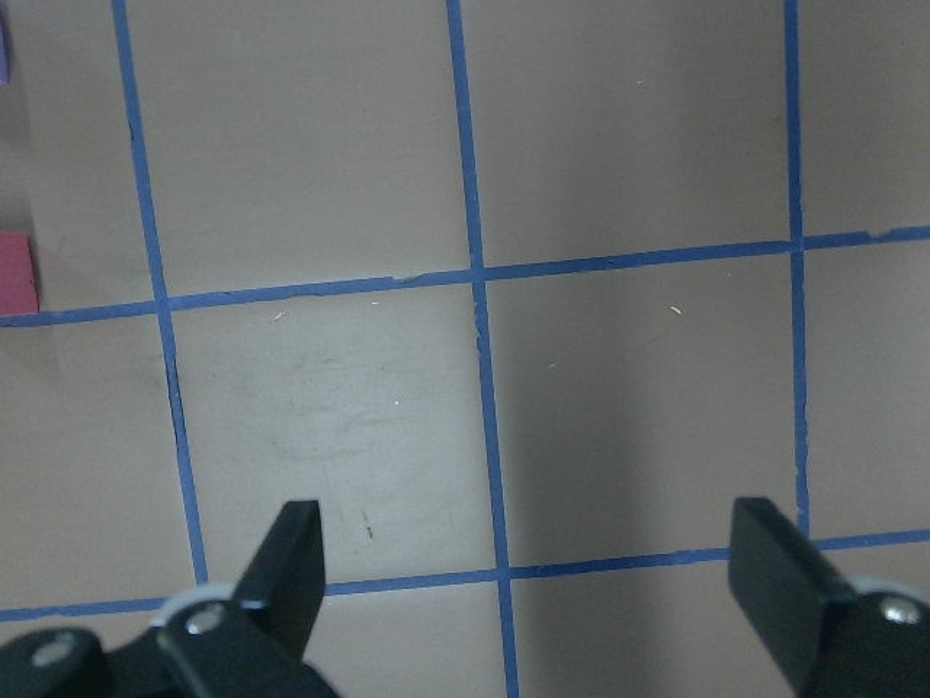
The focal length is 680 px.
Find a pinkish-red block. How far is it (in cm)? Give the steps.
Pixel: (18, 282)
Endpoints: (18, 234), (18, 314)
Span in pixels = 314 − 234 = 80 px
Real span ≈ 5.9 cm
Distance from the camera = focal length × real span ÷ span in pixels = 680 × 5.9 ÷ 80 = 50.2 cm
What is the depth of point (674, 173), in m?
0.503
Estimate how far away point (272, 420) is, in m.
0.526
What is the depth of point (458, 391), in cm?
52.4
